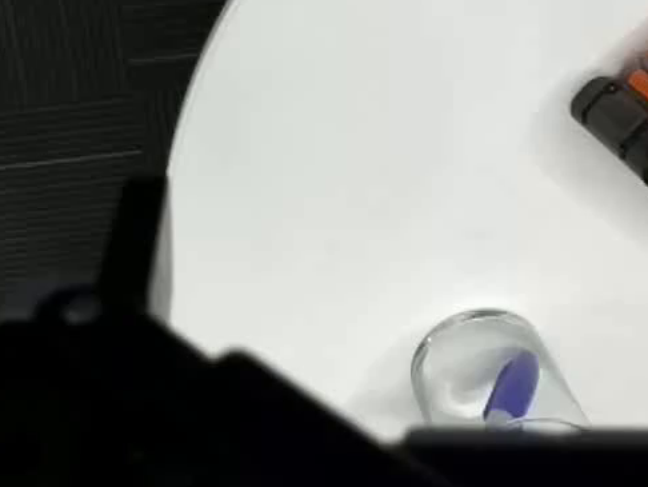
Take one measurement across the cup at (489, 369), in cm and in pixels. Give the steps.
Physical size ≈ 8.0 cm
Edges: (411, 365), (561, 373)
Size in pixels = sqrt((561 - 411)^2 + (373 - 365)^2) = 150 px
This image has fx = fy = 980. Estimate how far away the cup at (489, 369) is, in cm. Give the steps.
Distance from the camera = focal length * physical size / size in pixels = 980 * 8.0 / 150 = 52.3 cm
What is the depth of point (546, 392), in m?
0.514
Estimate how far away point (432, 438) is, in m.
0.097
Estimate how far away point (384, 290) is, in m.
0.533
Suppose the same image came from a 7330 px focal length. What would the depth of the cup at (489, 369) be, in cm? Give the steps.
Distance from the camera = focal length * physical size / size in pixels = 7330 * 8.0 / 150 = 390.9 cm
